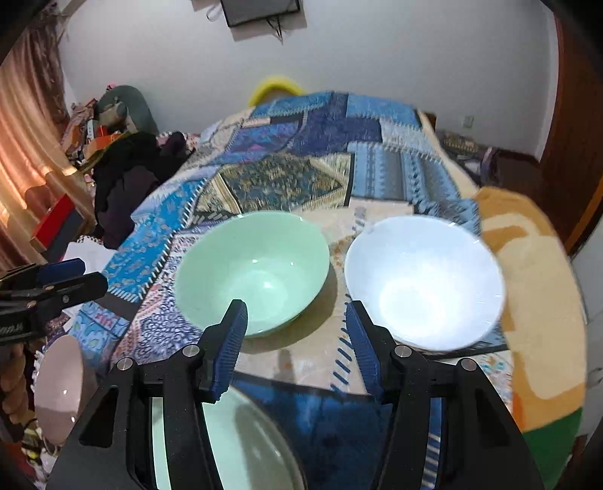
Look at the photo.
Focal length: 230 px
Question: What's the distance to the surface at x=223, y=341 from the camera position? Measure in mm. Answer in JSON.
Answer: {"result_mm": 82}

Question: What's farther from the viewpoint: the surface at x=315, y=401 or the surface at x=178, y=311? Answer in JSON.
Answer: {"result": "surface at x=178, y=311"}

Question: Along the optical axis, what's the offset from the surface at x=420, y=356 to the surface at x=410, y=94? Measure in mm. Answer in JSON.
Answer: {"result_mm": 962}

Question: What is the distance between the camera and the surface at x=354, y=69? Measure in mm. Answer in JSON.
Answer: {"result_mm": 977}

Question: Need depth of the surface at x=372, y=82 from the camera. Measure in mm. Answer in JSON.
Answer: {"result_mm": 1026}

